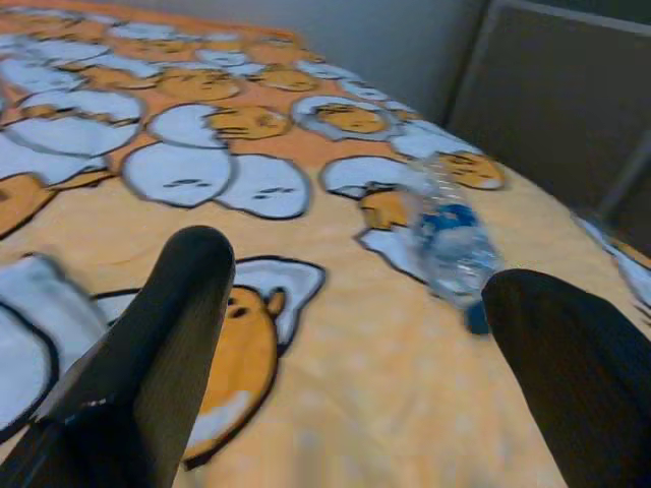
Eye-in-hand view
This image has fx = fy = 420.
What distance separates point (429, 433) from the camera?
24.3 cm

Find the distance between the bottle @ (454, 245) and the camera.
34.5 cm

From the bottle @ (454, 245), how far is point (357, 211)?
11.3 cm

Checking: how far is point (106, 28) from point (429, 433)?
96.7 cm

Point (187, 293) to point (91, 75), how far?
68.9 cm

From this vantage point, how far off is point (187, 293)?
7.4 cm

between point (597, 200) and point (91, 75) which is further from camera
point (597, 200)

